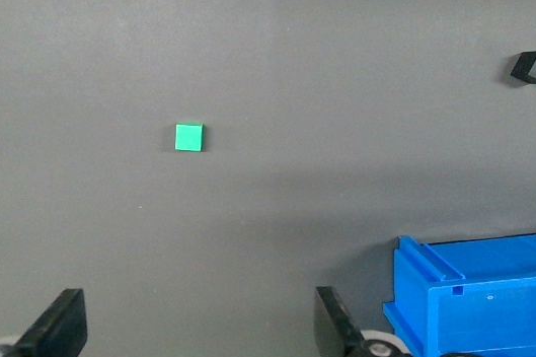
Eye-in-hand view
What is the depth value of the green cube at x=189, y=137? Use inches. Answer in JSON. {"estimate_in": 21.6}
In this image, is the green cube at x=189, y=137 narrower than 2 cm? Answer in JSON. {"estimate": false}
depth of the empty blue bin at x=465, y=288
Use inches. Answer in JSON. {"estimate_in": 18.5}
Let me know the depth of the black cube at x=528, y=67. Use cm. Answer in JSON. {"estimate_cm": 52.8}
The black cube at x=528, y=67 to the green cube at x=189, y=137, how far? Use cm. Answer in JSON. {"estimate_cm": 47.0}
